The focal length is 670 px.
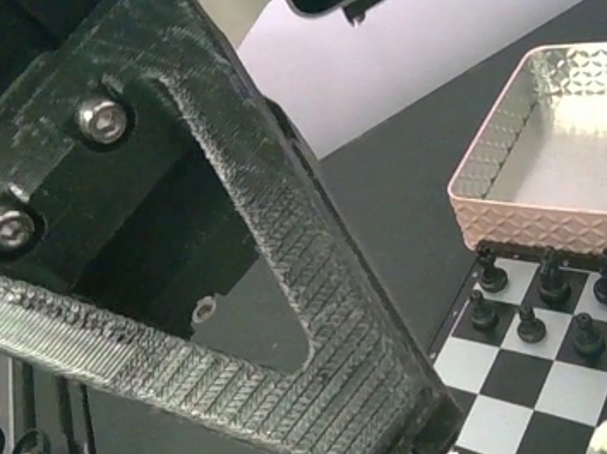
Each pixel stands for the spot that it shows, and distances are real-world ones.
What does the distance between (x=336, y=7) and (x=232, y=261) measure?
0.060 meters

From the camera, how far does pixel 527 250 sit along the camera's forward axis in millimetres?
412

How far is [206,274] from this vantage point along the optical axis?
0.448ft

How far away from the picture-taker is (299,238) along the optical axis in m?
0.089

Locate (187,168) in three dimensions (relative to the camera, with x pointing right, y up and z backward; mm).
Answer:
(-23, 11, -135)

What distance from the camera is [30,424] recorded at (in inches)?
20.12

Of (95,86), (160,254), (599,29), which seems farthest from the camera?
(599,29)

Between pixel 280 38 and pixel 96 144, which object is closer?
pixel 96 144

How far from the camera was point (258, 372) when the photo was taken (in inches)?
3.35

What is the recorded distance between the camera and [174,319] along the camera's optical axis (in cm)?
13.7

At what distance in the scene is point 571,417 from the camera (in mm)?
322

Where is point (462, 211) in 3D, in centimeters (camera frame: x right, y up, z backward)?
(10.2, 1.0, -42.8)

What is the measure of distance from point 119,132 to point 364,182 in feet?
1.527

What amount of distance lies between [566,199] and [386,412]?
0.404m

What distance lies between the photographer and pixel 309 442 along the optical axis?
3.16 inches

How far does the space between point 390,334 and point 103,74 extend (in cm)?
5.7

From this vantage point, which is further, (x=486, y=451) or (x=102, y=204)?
(x=486, y=451)

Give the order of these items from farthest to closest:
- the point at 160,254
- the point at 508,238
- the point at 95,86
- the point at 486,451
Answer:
the point at 508,238, the point at 486,451, the point at 160,254, the point at 95,86

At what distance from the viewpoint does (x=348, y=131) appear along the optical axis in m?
0.686

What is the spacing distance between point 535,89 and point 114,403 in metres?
0.400

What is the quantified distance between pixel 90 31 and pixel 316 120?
1.877ft

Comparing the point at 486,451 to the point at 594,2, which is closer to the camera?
the point at 486,451

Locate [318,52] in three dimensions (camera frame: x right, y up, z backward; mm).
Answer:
(14, 163, -635)
